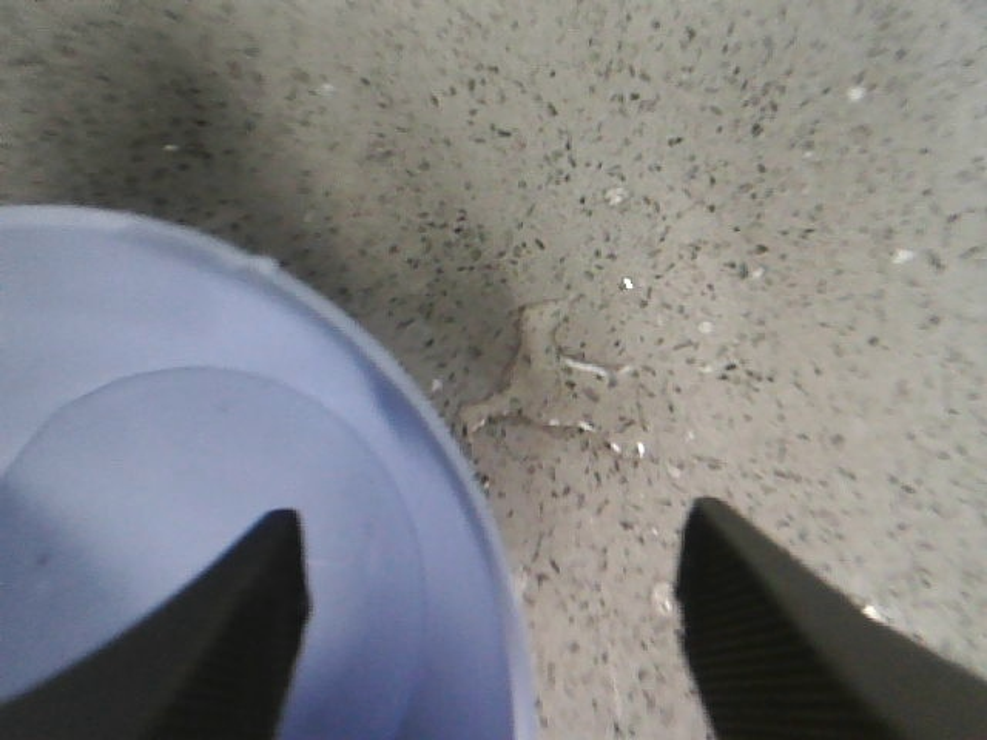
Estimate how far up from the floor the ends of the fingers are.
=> 0.065 metres
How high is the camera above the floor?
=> 0.183 metres
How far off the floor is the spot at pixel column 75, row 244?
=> 0.066 metres
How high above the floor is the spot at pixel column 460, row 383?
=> 0.000 metres
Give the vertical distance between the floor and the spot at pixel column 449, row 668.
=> 0.020 metres
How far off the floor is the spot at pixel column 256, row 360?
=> 0.019 metres
